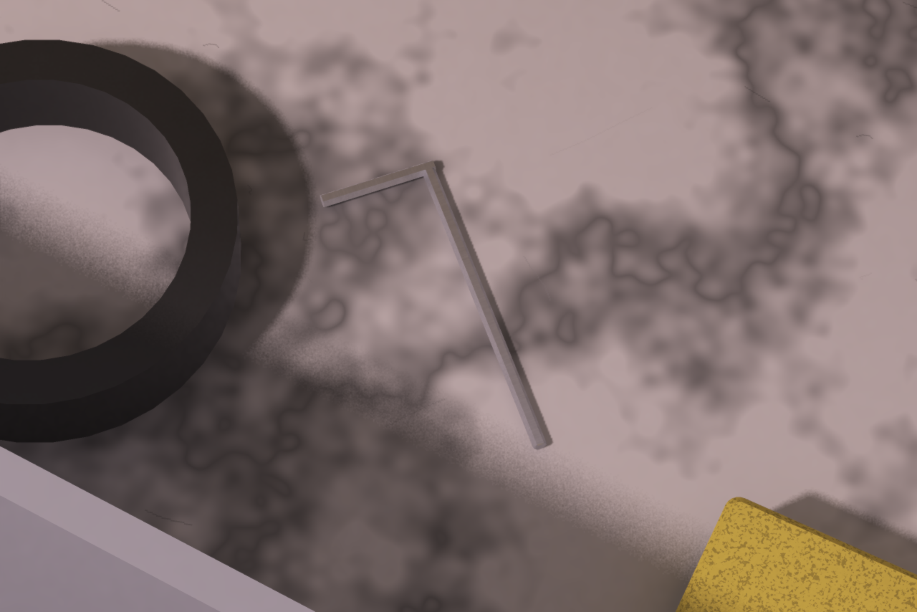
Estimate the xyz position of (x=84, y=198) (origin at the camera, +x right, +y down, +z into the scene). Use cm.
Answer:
(-9.4, -2.7, 77.8)

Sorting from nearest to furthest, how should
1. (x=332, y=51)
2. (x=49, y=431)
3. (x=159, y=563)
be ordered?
(x=159, y=563) → (x=49, y=431) → (x=332, y=51)

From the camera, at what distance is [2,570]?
66.5 cm

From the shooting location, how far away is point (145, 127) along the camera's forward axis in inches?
30.20

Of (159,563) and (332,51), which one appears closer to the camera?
(159,563)

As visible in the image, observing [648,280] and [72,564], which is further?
[648,280]

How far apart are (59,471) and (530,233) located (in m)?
0.132

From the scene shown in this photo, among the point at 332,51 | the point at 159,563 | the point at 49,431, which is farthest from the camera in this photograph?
the point at 332,51

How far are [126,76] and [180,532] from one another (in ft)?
0.378

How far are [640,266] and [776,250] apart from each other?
0.114 feet

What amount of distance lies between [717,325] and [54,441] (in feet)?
0.545

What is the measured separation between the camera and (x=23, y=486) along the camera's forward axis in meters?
0.617

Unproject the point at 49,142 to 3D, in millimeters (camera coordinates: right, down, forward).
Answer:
(-104, -41, 784)

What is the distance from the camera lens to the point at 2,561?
2.159ft

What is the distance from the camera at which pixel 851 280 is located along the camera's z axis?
775 mm

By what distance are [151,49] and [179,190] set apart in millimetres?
44

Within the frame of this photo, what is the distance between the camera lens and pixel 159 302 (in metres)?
0.740

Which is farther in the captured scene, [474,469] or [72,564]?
[474,469]

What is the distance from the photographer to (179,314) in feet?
2.425

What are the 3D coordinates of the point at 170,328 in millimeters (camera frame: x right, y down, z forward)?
(-69, 5, 737)

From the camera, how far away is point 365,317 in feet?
2.515

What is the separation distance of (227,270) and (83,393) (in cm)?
4.6

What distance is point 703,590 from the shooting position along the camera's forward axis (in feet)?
2.335
